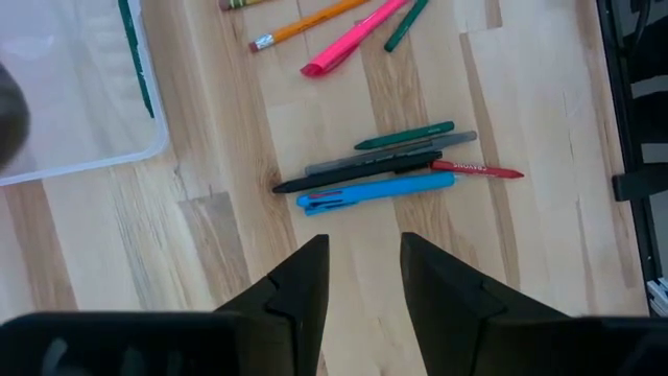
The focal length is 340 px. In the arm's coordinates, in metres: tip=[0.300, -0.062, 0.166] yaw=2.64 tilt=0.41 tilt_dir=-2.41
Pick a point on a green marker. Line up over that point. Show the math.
Green marker: at (439, 128)
Spot straight below the gripper: (320, 221)
Error right in the picture ≈ 0.103 m
Error up in the picture ≈ 0.079 m
Picture right, in the arm's axes = (cos(yaw), sin(yaw)) = (cos(2.64), sin(2.64)) = (-0.877, 0.481)
Picture up, in the arm's axes = (-sin(yaw), cos(yaw)) = (-0.481, -0.877)
Move = error right × picture right + error up × picture up = 0.103 × (-0.877, 0.481) + 0.079 × (-0.481, -0.877) = (-0.128, -0.020) m
Goal = tip + move = (0.300, -0.062) + (-0.128, -0.020) = (0.172, -0.082) m
Length of the move = √((-0.128)² + (-0.020)²) = 0.130 m
Lined up before the move (within 0.02 m)? 0.130 ≥ 0.02, so no
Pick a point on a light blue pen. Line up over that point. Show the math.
Light blue pen: at (324, 202)
Spot straight below the gripper: (320, 221)
Error right in the picture ≈ 0.003 m
Error up in the picture ≈ 0.016 m
Picture right, in the arm's axes = (cos(yaw), sin(yaw)) = (cos(2.64), sin(2.64)) = (-0.877, 0.481)
Picture up, in the arm's axes = (-sin(yaw), cos(yaw)) = (-0.481, -0.877)
Move = error right × picture right + error up × picture up = 0.003 × (-0.877, 0.481) + 0.016 × (-0.481, -0.877) = (-0.010, -0.013) m
Goal = tip + move = (0.300, -0.062) + (-0.010, -0.013) = (0.290, -0.075) m
Length of the move = √((-0.010)² + (-0.013)²) = 0.016 m
Lined up before the move (within 0.02 m)? 0.016 < 0.02, so yes
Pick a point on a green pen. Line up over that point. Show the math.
Green pen: at (404, 26)
Spot straight below the gripper: (320, 221)
Error right in the picture ≈ 0.071 m
Error up in the picture ≈ 0.164 m
Picture right, in the arm's axes = (cos(yaw), sin(yaw)) = (cos(2.64), sin(2.64)) = (-0.877, 0.481)
Picture up, in the arm's axes = (-sin(yaw), cos(yaw)) = (-0.481, -0.877)
Move = error right × picture right + error up × picture up = 0.071 × (-0.877, 0.481) + 0.164 × (-0.481, -0.877) = (-0.141, -0.110) m
Goal = tip + move = (0.300, -0.062) + (-0.141, -0.110) = (0.159, -0.172) m
Length of the move = √((-0.141)² + (-0.110)²) = 0.179 m
Lined up before the move (within 0.02 m)? 0.179 ≥ 0.02, so no
